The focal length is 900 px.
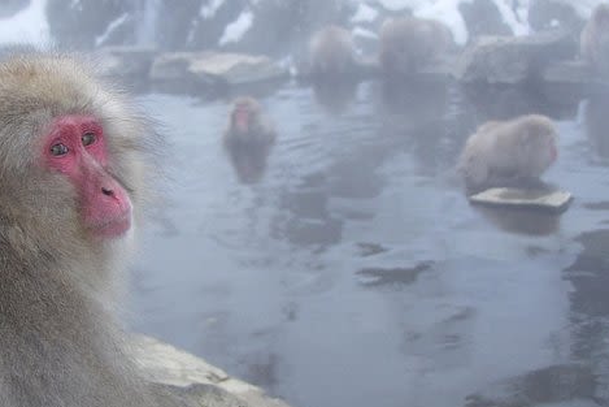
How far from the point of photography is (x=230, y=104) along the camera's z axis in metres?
8.87

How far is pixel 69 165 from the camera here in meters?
1.88

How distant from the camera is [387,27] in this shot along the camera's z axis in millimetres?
9677

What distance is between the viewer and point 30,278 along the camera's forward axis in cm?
181

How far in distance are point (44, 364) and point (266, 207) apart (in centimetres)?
406

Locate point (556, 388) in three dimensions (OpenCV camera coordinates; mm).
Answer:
(941, 688, 3459)

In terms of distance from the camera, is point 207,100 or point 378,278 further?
point 207,100

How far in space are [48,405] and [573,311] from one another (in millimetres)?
2857

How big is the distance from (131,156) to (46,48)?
0.52m

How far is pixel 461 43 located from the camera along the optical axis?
9.79m

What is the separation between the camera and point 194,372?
10.8 feet

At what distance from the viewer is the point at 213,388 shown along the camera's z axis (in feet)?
9.38

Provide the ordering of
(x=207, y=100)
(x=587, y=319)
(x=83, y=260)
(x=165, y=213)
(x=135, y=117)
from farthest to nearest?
(x=207, y=100) > (x=165, y=213) > (x=587, y=319) > (x=135, y=117) > (x=83, y=260)

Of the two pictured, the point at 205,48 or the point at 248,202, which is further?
the point at 205,48

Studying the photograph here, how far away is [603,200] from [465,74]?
12.0 feet

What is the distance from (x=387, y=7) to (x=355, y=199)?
4.53 meters

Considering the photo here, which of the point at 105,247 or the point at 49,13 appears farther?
the point at 49,13

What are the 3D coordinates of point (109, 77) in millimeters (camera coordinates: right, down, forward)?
(-545, -352, 2488)

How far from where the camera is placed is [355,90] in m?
9.30

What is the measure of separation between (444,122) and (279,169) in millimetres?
1640

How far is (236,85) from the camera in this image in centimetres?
975

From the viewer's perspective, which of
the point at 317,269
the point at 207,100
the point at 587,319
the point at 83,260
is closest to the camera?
the point at 83,260

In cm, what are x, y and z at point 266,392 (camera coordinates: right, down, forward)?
(-15, 74, 358)
